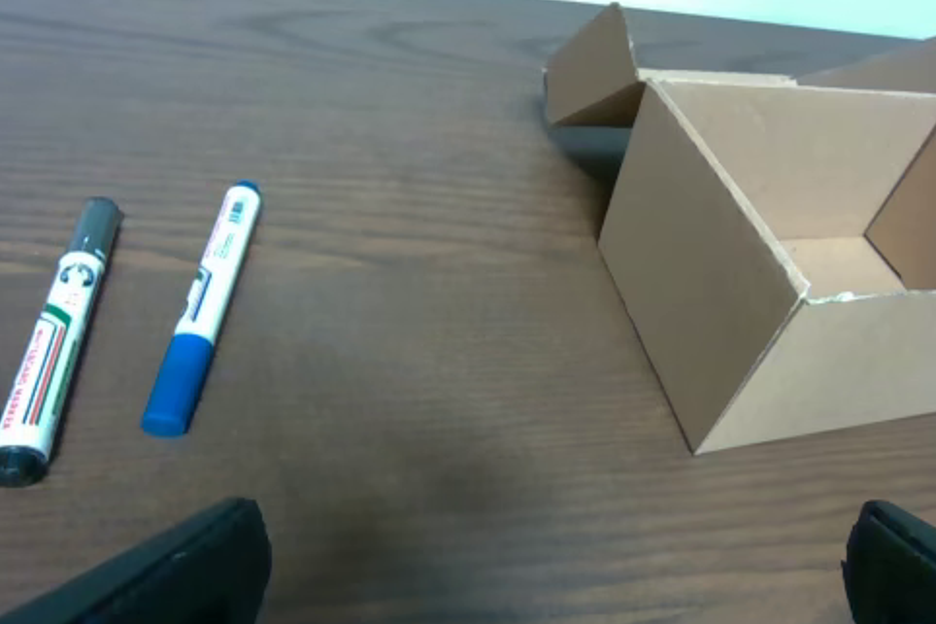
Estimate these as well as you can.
Does the white marker at (187, 360) appear on the left or right relative to the tool tip?
left
Gripper needs to go left or right to reach the box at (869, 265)?
right
